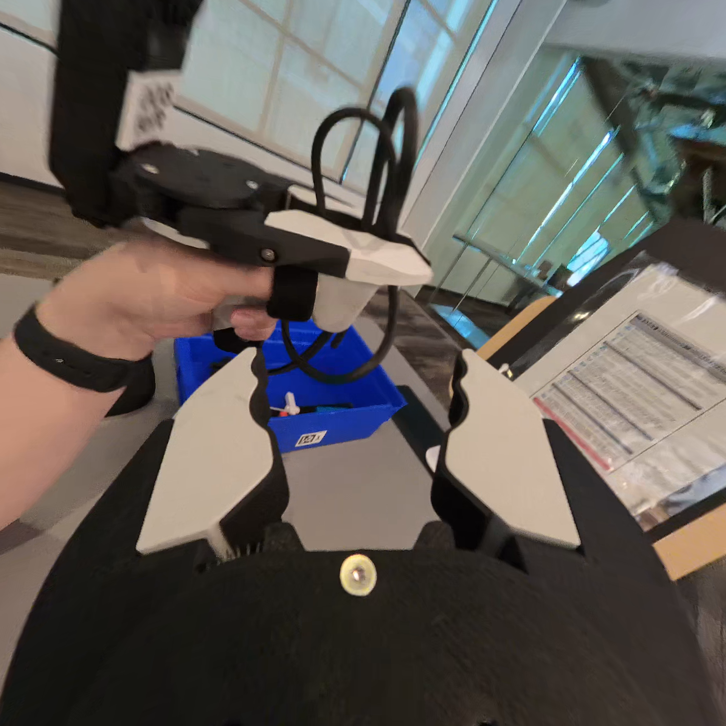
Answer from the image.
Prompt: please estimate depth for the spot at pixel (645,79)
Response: 270.6 cm

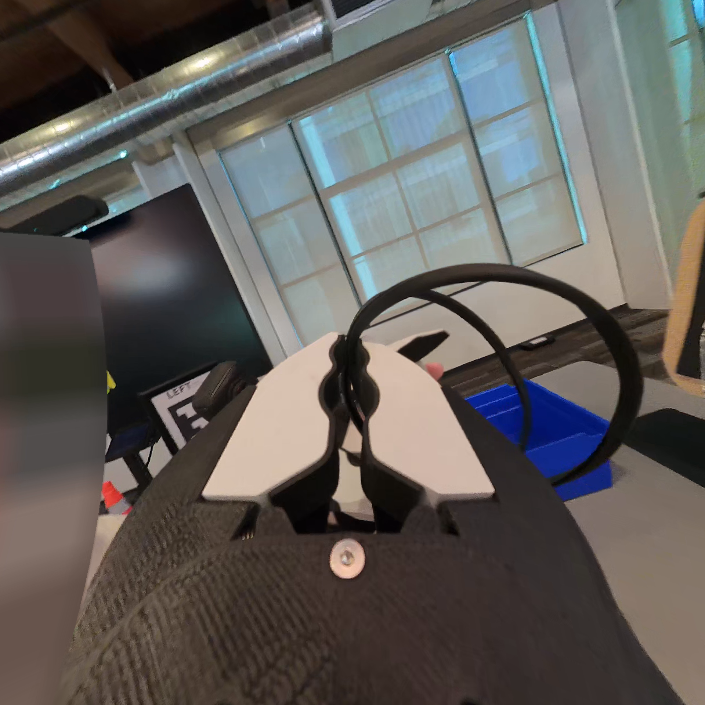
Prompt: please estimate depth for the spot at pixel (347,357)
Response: 13.0 cm

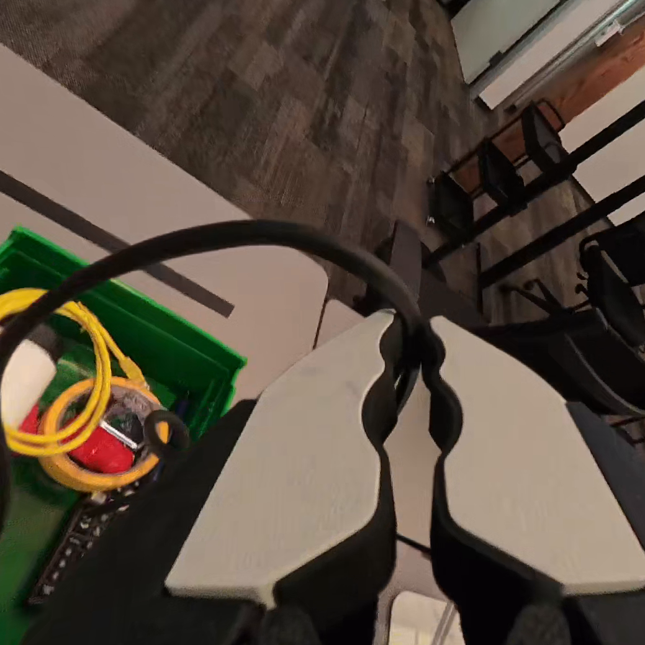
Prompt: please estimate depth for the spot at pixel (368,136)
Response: 258.7 cm

